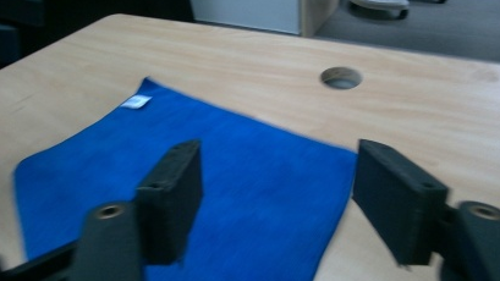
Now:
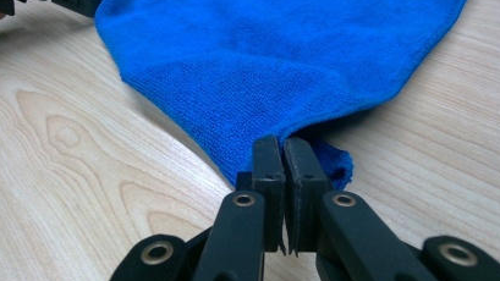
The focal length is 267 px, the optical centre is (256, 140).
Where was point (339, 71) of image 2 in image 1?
[250, 266]
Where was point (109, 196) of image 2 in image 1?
out of view
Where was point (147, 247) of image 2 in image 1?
on the gripper
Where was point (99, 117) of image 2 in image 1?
out of view
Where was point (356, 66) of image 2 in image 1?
[265, 259]
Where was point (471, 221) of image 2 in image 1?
out of view
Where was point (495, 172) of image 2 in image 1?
out of view
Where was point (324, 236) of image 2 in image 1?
on the gripper
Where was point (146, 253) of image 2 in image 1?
on the gripper
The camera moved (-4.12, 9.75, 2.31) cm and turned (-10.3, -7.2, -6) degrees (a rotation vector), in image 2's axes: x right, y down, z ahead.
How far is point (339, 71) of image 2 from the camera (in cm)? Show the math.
Match in image 1: (250, 266)
Lens distortion: small
Without the rotation = (250, 266) rotated by (10.3, 7.2, 6) degrees = (273, 212)
Parallax in y = 212 - 71 = 141 px
Pixels from centre = 212 - 140 = 72 px
Depth = (focal length * move down - pixels from centre * move ahead) / parallax = (267 * 9.75 - 72 * 2.31) / 141 = (2603.25 - 166.32) / 141 = 2436.93 / 141 = 17.3 cm
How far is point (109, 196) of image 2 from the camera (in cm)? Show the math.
Match in image 1: out of view, so can't triangulate
Depth: about 15.0 cm
